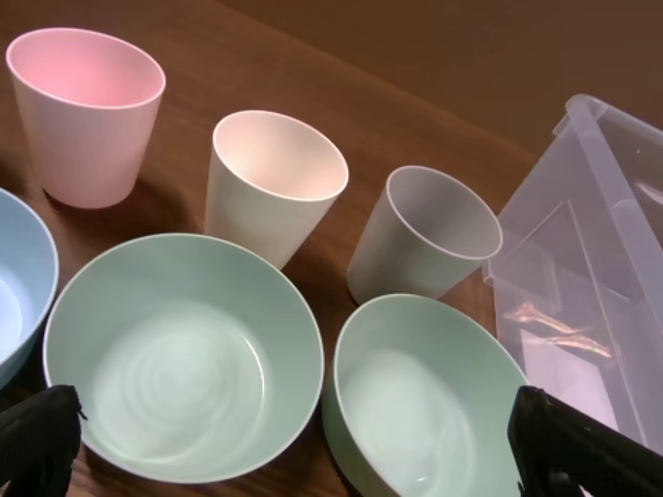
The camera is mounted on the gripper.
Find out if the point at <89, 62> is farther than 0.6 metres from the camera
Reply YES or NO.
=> NO
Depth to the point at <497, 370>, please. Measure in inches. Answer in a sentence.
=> Along the camera's viewing axis, the point at <497, 370> is 10.4 inches out.
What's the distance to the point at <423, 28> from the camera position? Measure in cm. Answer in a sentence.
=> The range from the camera to the point at <423, 28> is 53.6 centimetres.
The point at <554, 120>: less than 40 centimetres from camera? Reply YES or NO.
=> NO
